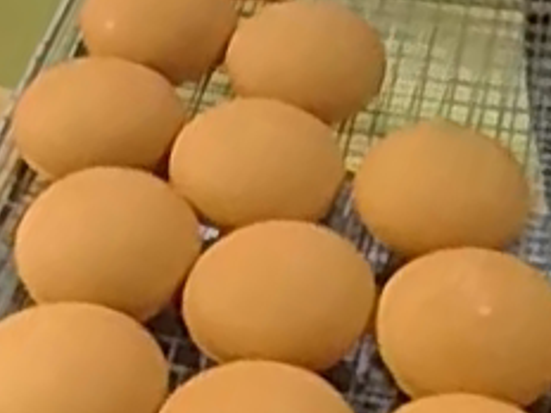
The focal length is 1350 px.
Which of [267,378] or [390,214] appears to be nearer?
[267,378]

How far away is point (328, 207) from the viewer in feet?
2.574

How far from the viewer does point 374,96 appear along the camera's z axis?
0.855 meters

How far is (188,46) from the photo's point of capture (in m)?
0.859

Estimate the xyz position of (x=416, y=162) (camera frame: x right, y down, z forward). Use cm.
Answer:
(7.9, -2.5, 75.2)

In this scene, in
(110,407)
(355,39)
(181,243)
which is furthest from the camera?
(355,39)

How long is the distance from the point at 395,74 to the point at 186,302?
0.265 metres

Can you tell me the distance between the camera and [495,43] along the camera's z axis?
3.020 ft

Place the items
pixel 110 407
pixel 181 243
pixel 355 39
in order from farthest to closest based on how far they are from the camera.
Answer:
pixel 355 39 > pixel 181 243 > pixel 110 407

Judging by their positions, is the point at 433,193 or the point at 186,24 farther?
the point at 186,24

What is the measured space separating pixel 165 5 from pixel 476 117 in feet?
0.697

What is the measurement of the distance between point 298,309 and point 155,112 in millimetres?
171

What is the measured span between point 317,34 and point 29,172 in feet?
0.646

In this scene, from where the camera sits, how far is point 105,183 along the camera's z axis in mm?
744

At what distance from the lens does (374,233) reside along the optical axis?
30.10 inches

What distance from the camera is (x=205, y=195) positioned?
2.540ft

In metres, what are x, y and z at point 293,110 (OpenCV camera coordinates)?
(0.011, -0.057, 0.802)

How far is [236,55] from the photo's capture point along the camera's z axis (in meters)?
0.857

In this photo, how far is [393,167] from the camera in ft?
2.475

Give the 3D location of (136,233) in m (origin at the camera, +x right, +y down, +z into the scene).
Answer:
(-0.075, 0.015, 0.732)

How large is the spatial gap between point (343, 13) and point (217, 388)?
293 millimetres

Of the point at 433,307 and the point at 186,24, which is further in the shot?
the point at 186,24

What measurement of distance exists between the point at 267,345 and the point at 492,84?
291 mm
